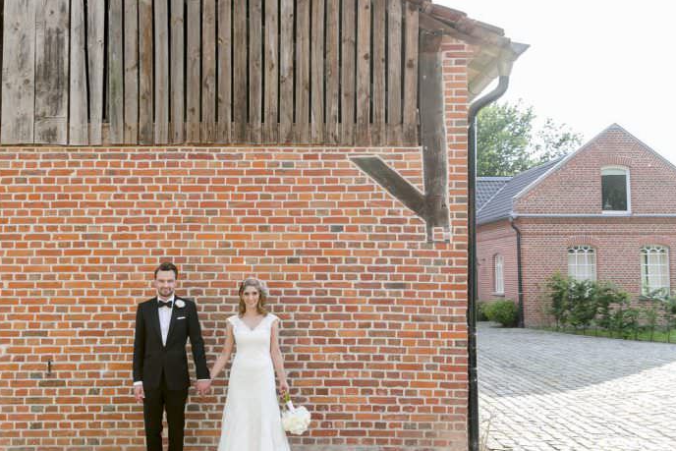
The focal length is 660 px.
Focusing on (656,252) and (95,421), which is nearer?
(95,421)

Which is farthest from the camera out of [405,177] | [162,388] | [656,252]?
[656,252]

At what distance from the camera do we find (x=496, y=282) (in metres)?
26.3

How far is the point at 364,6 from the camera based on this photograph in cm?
627

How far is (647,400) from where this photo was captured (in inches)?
394

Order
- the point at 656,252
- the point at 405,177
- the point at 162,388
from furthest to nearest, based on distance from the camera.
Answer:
the point at 656,252 > the point at 405,177 > the point at 162,388

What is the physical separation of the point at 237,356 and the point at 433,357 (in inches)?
73.8

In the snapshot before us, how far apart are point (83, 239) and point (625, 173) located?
2214cm

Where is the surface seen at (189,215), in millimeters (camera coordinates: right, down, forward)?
(-1401, -93, 6101)

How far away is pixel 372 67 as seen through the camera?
20.7ft

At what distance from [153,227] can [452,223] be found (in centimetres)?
280

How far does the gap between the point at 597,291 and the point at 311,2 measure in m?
18.2

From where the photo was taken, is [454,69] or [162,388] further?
[454,69]

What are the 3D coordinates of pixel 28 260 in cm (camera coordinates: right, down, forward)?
(-291, 33, 599)

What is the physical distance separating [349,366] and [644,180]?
2105cm

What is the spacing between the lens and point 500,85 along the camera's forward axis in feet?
21.8

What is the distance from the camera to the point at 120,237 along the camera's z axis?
19.9 ft

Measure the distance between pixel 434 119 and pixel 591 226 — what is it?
756 inches

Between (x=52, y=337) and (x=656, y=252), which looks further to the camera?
(x=656, y=252)

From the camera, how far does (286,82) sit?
20.4 feet

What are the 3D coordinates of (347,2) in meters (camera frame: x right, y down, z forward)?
(0.08, -2.12, 6.27)

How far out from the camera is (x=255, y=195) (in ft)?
20.2

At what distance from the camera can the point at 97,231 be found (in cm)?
605
